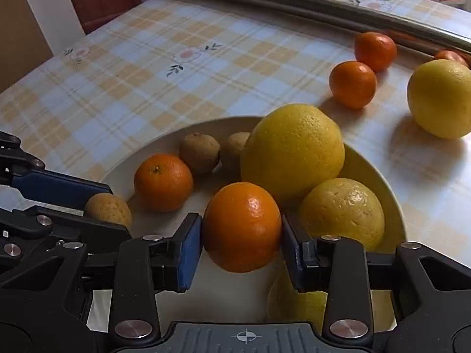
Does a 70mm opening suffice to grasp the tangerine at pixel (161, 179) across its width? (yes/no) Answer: Yes.
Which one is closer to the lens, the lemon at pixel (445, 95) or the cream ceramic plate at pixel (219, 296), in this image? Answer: cream ceramic plate
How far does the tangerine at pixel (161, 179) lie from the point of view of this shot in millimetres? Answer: 220
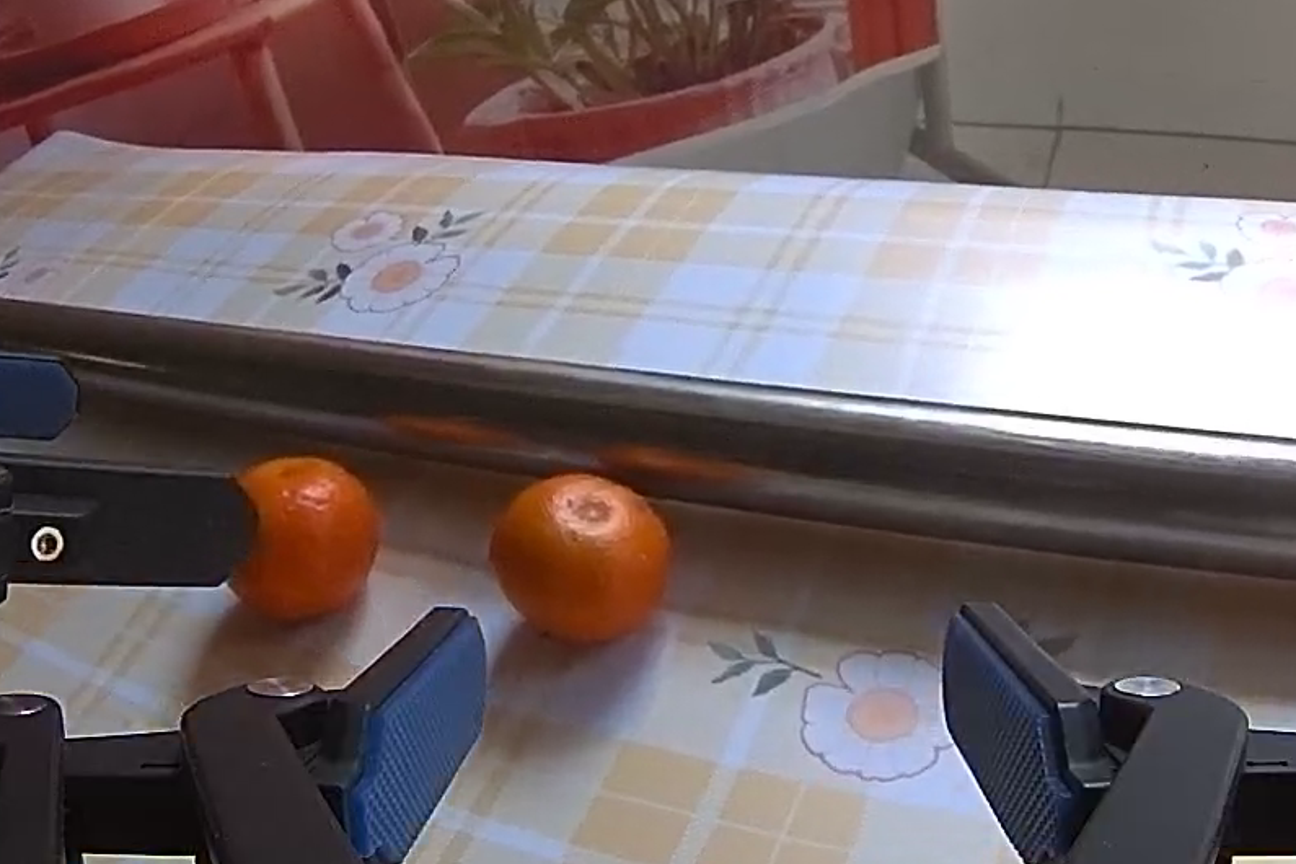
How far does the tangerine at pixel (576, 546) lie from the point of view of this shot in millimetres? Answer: 232
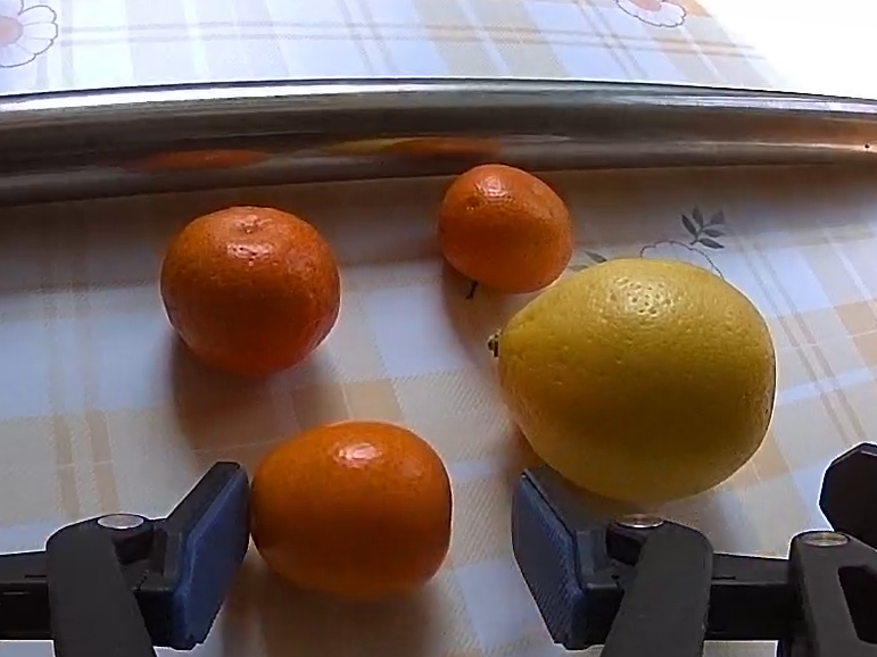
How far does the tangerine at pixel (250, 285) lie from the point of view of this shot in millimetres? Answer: 173
